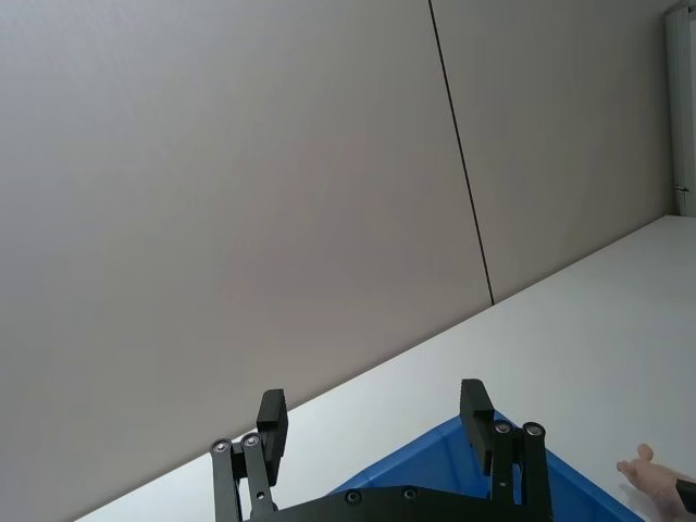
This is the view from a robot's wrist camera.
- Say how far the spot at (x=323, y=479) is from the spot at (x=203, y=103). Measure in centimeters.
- about 42 centimeters
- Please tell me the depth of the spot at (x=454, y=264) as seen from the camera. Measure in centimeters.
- about 64 centimeters
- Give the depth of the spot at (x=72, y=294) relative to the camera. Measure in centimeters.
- about 45 centimeters
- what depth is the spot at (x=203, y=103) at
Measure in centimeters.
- about 47 centimeters
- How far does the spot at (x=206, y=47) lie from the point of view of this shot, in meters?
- about 0.46 meters
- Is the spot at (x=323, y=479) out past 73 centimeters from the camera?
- nope
